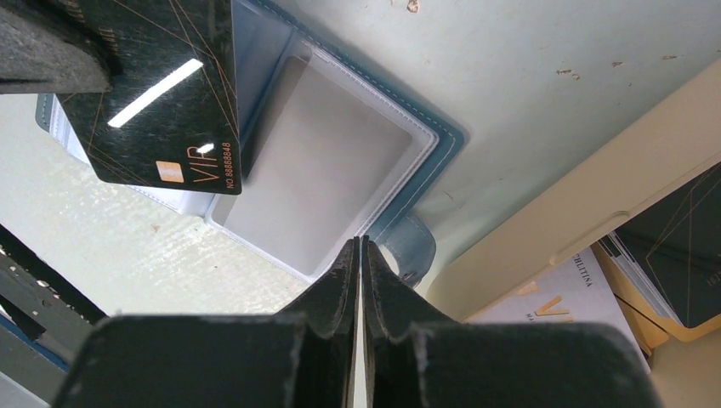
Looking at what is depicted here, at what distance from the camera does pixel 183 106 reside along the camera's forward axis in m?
0.12

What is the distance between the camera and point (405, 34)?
0.13 meters

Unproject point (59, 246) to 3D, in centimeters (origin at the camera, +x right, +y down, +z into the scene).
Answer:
(-17.5, 2.4, 20.8)

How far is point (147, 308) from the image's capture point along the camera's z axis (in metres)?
0.22

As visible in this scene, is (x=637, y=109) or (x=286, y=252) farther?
(x=286, y=252)

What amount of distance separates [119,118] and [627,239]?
0.17 metres

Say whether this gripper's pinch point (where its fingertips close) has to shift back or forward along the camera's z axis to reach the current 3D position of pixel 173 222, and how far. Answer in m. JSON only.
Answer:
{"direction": "forward", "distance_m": 0.036}

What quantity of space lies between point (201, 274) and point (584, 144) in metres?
0.19

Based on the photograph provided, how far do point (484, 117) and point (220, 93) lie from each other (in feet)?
0.30

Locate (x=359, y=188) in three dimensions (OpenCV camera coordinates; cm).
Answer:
(-0.2, -0.6, 14.8)

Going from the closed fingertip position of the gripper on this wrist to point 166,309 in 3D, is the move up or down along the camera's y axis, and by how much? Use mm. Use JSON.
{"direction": "down", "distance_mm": 47}

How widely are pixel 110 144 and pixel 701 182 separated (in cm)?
19.0

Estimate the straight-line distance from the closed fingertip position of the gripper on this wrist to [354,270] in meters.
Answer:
0.04

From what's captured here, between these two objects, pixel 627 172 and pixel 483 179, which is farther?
pixel 483 179

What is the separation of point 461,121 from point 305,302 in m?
0.09

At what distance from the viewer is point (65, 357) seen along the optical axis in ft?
0.85

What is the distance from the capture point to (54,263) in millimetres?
216

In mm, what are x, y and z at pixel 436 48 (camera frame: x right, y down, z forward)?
(25, -54, 127)

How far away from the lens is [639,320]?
155 millimetres

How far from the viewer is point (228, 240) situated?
0.611ft

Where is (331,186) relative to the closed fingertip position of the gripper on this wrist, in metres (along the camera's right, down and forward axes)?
(-0.012, -0.024, 0.000)

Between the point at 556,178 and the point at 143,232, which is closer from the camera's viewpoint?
the point at 556,178

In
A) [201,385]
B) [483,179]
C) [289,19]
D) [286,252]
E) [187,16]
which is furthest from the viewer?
[286,252]

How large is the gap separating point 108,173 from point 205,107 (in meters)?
0.05

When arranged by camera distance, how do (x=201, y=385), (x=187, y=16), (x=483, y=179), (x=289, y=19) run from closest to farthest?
1. (x=201, y=385)
2. (x=187, y=16)
3. (x=289, y=19)
4. (x=483, y=179)

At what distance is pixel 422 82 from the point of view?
134 mm

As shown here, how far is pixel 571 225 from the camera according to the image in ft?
0.38
